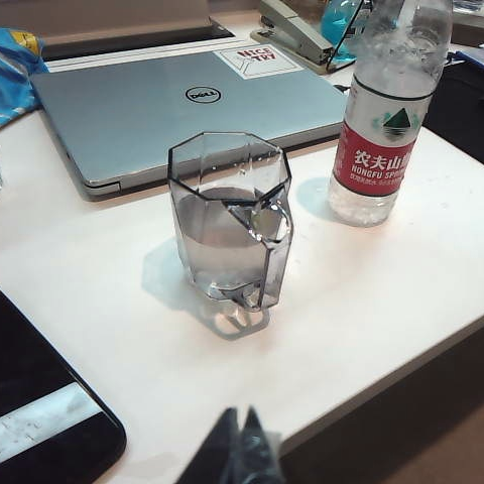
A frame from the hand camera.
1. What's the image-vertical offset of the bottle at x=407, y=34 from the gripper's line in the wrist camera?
Up by 52 mm
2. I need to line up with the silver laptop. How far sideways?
Left by 166 mm
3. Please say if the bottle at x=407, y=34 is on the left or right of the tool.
Right
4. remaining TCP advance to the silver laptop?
410 mm
